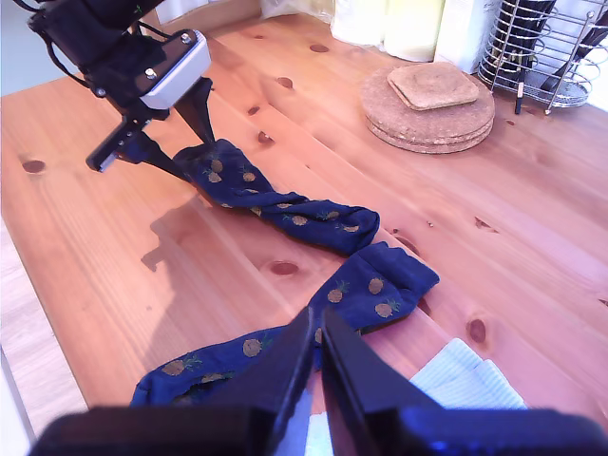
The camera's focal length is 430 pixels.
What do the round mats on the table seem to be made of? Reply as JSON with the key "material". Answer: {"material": "cork"}
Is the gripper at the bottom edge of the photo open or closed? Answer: The gripper at the bottom edge looks nearly closed, with only a narrow gap between its fingers.
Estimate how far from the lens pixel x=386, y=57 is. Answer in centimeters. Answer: 74.3cm
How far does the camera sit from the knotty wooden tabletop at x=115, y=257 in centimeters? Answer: 44.1cm
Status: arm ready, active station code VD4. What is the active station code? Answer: The active station code is VD4.
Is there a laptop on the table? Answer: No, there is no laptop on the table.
